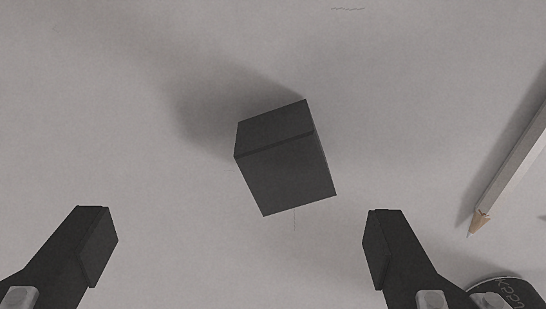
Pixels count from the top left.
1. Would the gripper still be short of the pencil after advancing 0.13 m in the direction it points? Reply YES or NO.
NO
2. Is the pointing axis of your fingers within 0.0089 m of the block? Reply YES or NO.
NO
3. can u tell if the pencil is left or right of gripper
Pretty sure it's right.
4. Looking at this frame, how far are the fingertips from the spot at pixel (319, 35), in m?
Distance is 0.087 m.
